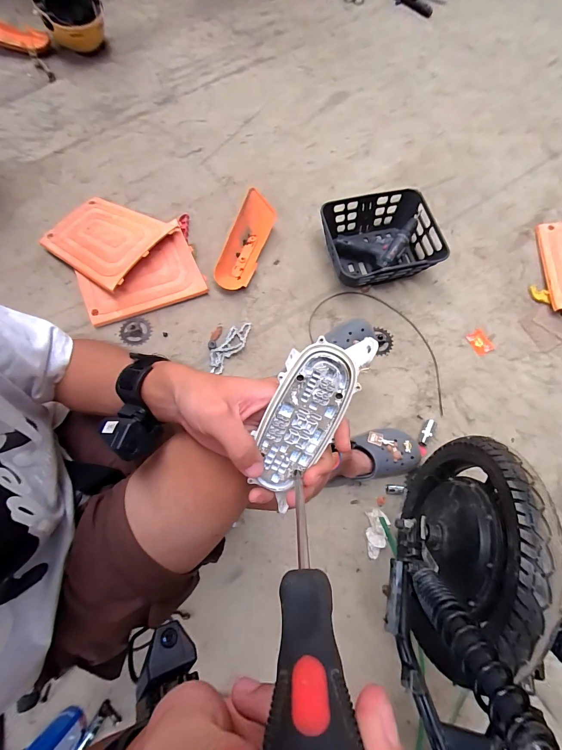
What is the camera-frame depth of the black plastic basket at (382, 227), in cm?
96.9
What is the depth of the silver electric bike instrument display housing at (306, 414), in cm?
24.3
